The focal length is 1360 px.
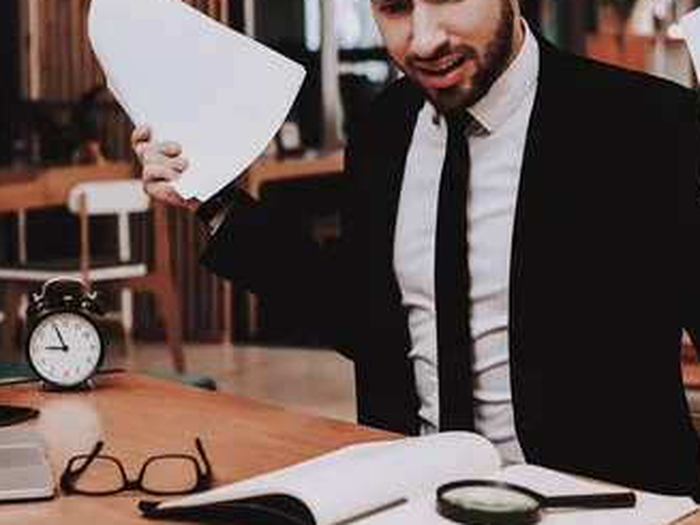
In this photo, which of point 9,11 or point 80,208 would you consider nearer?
point 80,208

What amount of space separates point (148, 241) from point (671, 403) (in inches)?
205

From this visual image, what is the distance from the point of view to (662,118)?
1.90 metres

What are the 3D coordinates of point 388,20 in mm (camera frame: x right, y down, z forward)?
(50, -315, 1764)

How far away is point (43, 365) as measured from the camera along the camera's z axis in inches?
82.6

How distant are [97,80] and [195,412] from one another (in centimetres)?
533

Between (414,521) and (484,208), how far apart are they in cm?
73

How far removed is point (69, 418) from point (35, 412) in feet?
0.20

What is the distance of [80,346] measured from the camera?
2.12 metres

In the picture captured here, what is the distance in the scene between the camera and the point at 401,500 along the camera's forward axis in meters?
1.35

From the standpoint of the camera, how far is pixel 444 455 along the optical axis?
1453 millimetres

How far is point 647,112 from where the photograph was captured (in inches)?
75.0

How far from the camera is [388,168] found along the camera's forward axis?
81.0 inches

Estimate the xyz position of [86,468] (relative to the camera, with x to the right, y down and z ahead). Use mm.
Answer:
(-305, 238, 1593)

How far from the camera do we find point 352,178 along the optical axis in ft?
7.00

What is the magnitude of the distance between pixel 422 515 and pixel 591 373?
0.61 metres

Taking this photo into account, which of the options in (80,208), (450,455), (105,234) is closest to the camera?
(450,455)

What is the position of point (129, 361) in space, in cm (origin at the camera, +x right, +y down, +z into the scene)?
(-100, 44, 618)

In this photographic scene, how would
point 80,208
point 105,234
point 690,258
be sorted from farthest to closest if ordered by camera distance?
point 105,234
point 80,208
point 690,258

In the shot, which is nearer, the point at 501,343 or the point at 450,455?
the point at 450,455

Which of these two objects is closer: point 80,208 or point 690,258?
point 690,258

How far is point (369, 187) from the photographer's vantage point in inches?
81.5

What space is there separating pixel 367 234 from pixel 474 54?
388 mm
